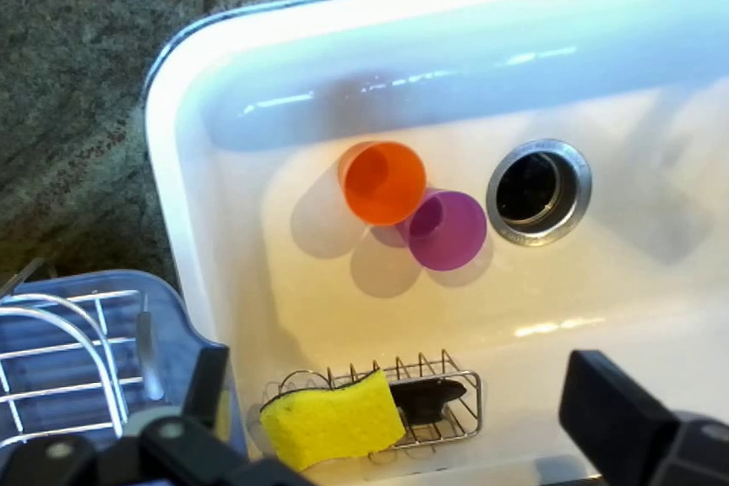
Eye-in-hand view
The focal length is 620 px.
Q: Tell me how wide the orange cup at (x=383, y=183) is.
A: Close to 77 millimetres.
Q: What's the z-distance of the yellow sponge from the camera?
A: Roughly 547 millimetres from the viewpoint.
Q: How far away from the viewer does the purple cup at (x=448, y=232) sit?
A: About 612 millimetres from the camera.
Q: depth from camera for the orange cup at (x=383, y=183)
A: It's 589 millimetres away.
